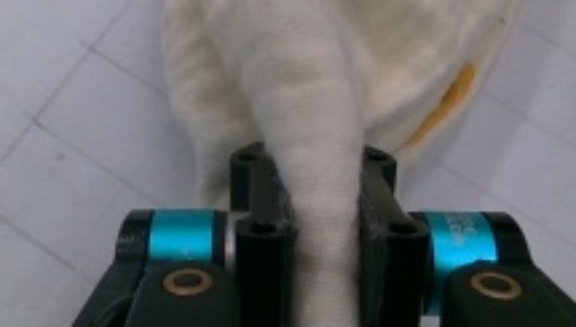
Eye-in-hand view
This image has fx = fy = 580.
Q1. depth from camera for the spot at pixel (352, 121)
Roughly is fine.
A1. roughly 0.09 meters

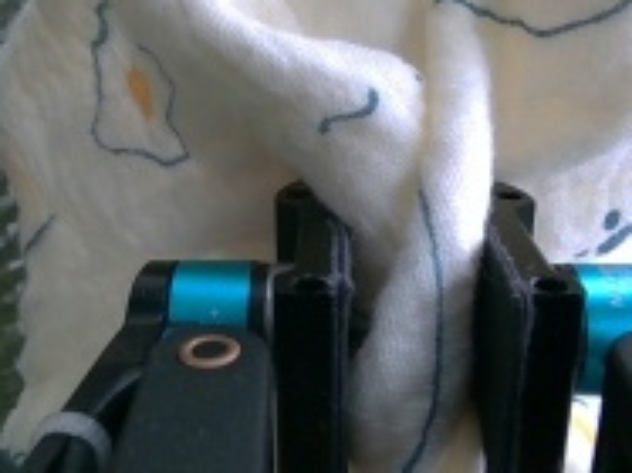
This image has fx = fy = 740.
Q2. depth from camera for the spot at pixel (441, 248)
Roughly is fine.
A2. roughly 0.09 meters

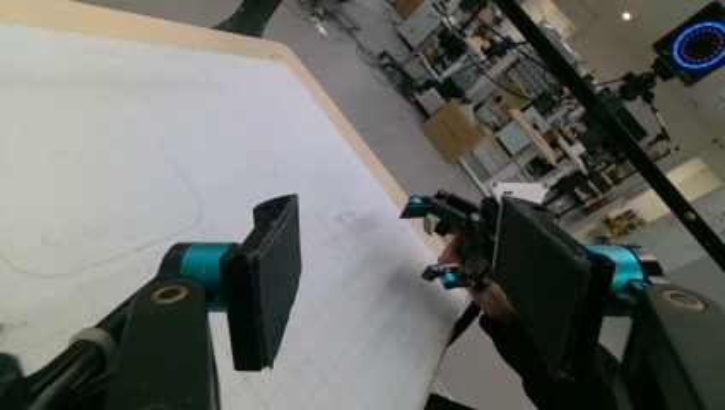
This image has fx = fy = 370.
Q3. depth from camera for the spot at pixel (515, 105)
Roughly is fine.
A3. roughly 3.96 meters

